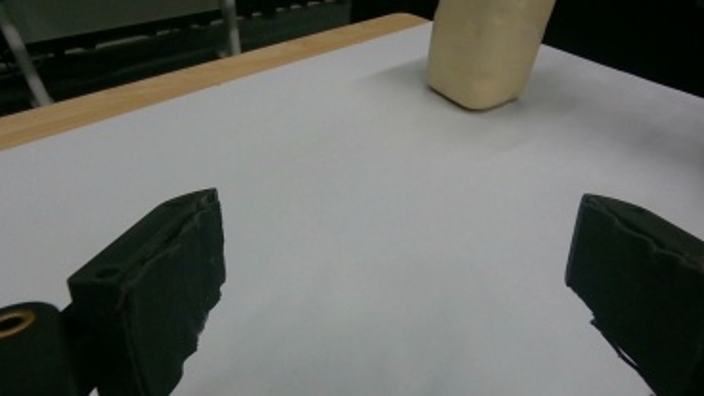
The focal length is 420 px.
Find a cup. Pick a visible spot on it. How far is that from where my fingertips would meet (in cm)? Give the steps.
Where the fingertips would meet: pixel (393, 226), depth ≈ 11.4 cm
Cup: pixel (490, 35), depth ≈ 35.3 cm
Forward = object depth − fingertip depth = 35.3 − 11.4 = 23.9 cm
Right of the fingertips ≈ 10.4 cm
Down from the fingertips ≈ -14.8 cm
Straight-line distance = √(forward² + right² + down²) = √(23.9² + 10.4² + (-14.8)²) = 30.0 cm
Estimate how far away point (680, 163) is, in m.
0.364
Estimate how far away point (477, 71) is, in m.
0.377
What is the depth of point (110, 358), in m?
0.064
